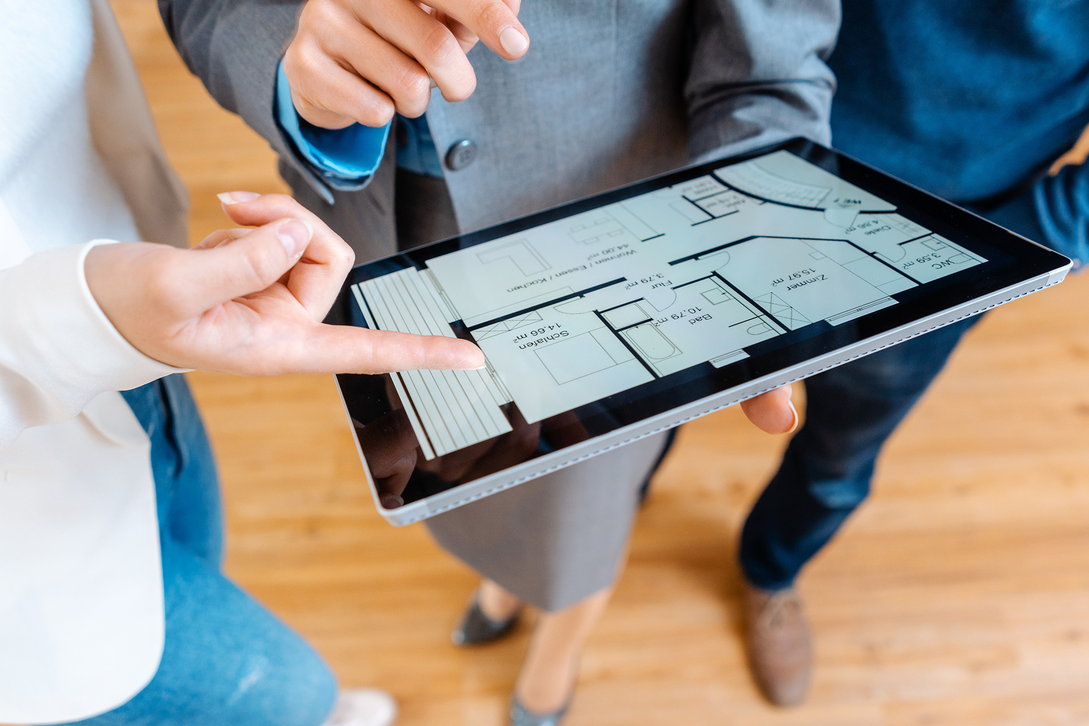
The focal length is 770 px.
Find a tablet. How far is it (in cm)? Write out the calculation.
Location: (657, 313)
Edges: (346, 401), (1065, 259)
Span in pixels = sqrt((1065 - 346)^2 + (401 - 259)^2) = 733 px
Actual span: about 30.0 cm
Distance from the camera = focal length * actual span / span in pixels = 770 * 30.0 / 733 = 31.5 cm
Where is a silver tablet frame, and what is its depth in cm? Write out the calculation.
Location: (692, 409)
Edges: (381, 513), (1067, 268)
Span in pixels = sqrt((1067 - 381)^2 + (513 - 268)^2) = 728 px
Actual span: about 26.6 cm
Distance from the camera = focal length * actual span / span in pixels = 770 * 26.6 / 728 = 28.1 cm
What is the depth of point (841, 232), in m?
0.341
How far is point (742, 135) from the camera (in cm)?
39.2
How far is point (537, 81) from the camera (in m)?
0.380
